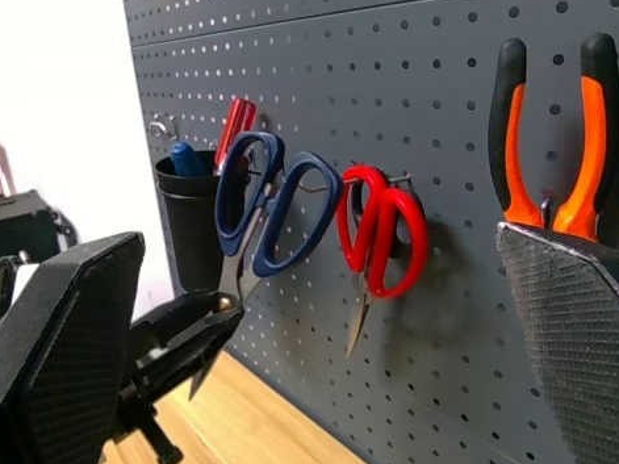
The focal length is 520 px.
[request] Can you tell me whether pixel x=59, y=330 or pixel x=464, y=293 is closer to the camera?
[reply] Pixel x=59, y=330.
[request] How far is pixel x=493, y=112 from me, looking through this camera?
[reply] 251 mm.
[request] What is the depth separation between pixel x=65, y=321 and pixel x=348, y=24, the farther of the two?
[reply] 295 mm.
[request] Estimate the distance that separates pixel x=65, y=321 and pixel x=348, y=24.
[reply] 340 mm.
